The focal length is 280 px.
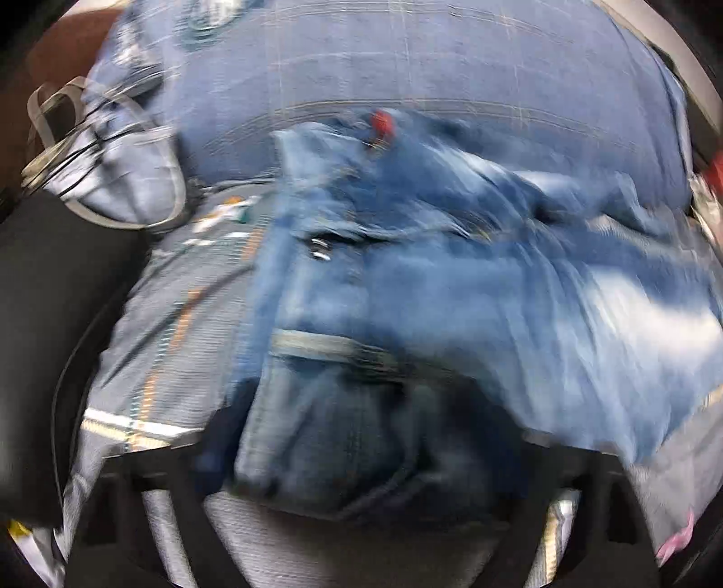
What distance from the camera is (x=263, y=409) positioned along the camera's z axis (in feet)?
0.331

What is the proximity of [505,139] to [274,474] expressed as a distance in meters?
0.433

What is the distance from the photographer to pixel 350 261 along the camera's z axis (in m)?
0.166

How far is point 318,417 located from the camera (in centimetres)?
10.5

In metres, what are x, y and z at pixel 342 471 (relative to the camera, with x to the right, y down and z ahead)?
(-0.007, 0.063, 0.091)

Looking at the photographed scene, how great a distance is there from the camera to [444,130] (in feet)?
0.968

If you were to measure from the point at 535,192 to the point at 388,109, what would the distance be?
19.4cm

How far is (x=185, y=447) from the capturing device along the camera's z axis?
6.3 cm

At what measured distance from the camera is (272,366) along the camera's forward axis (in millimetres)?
116

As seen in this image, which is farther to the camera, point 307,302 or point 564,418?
point 307,302

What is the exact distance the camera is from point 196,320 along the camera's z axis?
13.8cm

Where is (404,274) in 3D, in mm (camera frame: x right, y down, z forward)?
(25, -17, 157)

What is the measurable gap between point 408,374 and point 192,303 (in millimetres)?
130

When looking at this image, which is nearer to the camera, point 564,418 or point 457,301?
point 564,418

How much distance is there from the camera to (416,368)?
0.118 m

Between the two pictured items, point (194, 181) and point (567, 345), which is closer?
point (567, 345)

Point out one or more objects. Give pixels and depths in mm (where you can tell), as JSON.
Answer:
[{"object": "small red tag", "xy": [381, 124], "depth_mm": 249}, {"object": "blue checked bedcover", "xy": [407, 59]}, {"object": "pale blue cloth bag", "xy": [122, 181]}]

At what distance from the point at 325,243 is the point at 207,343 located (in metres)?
0.097
